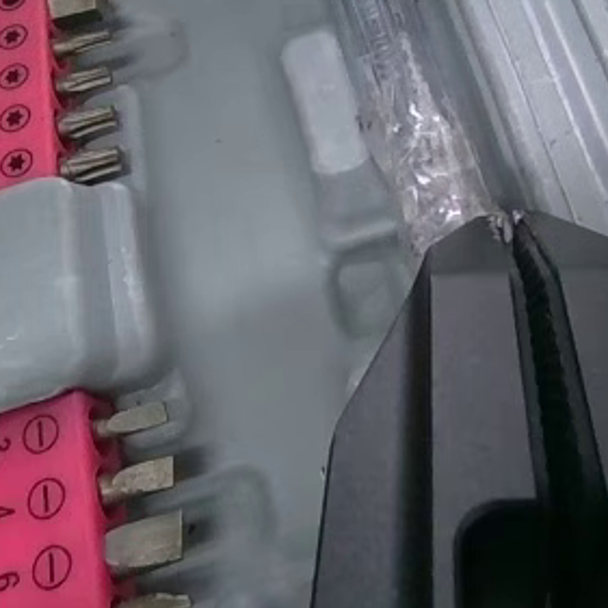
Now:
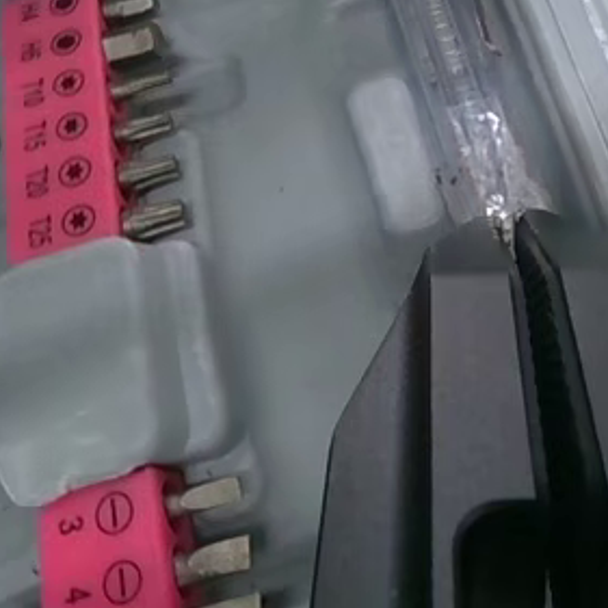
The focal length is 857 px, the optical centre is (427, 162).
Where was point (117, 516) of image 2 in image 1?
[44, 437]
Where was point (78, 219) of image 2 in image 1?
[16, 162]
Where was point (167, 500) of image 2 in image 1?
[94, 424]
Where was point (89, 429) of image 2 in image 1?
[20, 354]
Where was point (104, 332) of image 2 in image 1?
[38, 264]
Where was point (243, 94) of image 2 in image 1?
[183, 52]
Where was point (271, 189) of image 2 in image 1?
[207, 138]
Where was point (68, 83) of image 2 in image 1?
[11, 37]
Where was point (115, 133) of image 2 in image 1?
[56, 84]
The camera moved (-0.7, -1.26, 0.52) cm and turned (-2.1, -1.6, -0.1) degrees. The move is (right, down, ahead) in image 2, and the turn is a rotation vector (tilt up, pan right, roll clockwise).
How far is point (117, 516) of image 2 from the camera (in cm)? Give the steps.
In image 1: (44, 437)
Lens distortion: small
Corrected for the turn = (44, 437) rotated by (2.1, 1.6, 0.1) degrees = (76, 399)
Shift in y = 399 − 516 = -117 px
Pixels from centre = 399 − 162 = 237 px
Depth = (focal length × move down − pixels from centre × move ahead) ÷ shift = (857 × (-1.26) − 237 × 0.52) ÷ (-117) = (-1079.82 − 123.24) ÷ (-117) = -1203.06 ÷ (-117) = 10.3 cm
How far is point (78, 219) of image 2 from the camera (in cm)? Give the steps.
In image 1: (16, 162)
Lens distortion: small
Corrected for the turn = (16, 162) rotated by (2.1, 1.6, 0.1) degrees = (45, 130)
Shift in y = 130 − 219 = -89 px
Pixels from centre = 130 − 162 = -32 px
Depth = (focal length × move down − pixels from centre × move ahead) ÷ shift = (857 × (-1.26) − (-32) × 0.52) ÷ (-89) = (-1079.82 − (-16.64)) ÷ (-89) = -1063.18 ÷ (-89) = 11.9 cm
